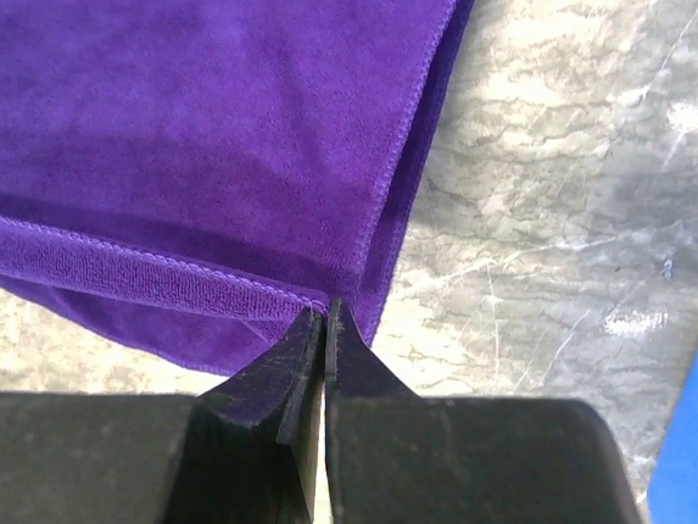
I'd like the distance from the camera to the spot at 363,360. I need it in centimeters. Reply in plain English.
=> The camera is separated from the spot at 363,360 by 9.5 centimeters.
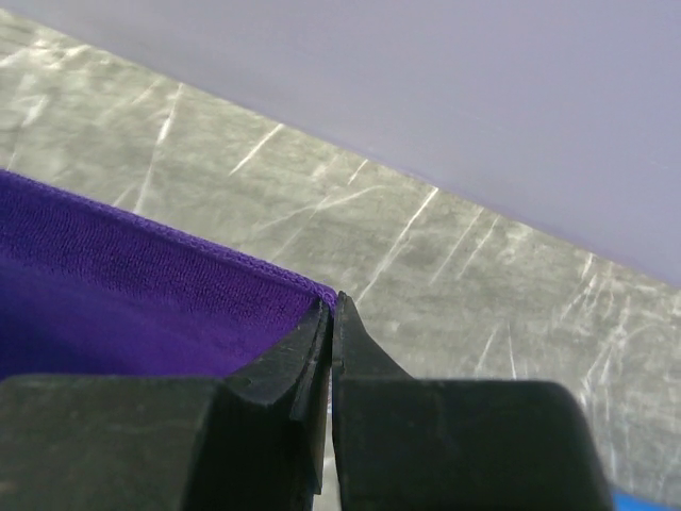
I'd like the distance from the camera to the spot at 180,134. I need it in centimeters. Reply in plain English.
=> The camera is separated from the spot at 180,134 by 35.0 centimeters.
